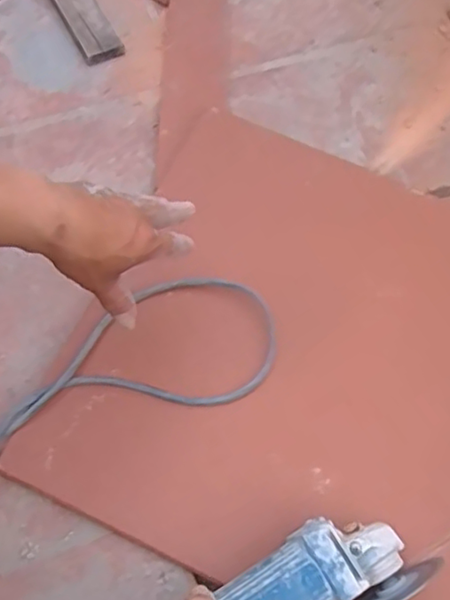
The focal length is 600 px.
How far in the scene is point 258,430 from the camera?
23.55 inches

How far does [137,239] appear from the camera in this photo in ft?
1.51

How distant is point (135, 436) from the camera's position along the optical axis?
23.18 inches

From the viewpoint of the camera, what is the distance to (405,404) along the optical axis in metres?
0.62

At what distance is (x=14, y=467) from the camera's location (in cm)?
56.3

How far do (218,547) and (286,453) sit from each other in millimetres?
110

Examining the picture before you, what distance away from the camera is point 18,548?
0.55m

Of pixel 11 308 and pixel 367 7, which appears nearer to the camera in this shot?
pixel 11 308

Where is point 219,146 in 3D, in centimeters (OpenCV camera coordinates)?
(-0.8, -18.1, 73.3)

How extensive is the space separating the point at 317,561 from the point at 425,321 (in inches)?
11.76

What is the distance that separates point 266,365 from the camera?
2.024ft

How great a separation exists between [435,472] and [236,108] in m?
0.50

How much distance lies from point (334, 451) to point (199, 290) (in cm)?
21.4

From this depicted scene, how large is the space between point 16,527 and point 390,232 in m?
0.52

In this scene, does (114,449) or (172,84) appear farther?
(172,84)

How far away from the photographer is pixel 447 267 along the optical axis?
70.9 centimetres

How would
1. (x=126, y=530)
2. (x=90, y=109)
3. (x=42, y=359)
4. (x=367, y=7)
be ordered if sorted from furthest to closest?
1. (x=367, y=7)
2. (x=90, y=109)
3. (x=42, y=359)
4. (x=126, y=530)

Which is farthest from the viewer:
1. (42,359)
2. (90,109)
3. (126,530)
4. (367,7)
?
(367,7)

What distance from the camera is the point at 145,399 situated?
1.968 feet

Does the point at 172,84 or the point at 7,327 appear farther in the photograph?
the point at 172,84

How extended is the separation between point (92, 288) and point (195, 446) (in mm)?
211

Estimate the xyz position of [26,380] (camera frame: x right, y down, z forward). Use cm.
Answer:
(-21.1, 8.6, 62.2)

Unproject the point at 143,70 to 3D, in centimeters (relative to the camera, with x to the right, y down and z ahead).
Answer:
(-11.2, -30.6, 82.5)
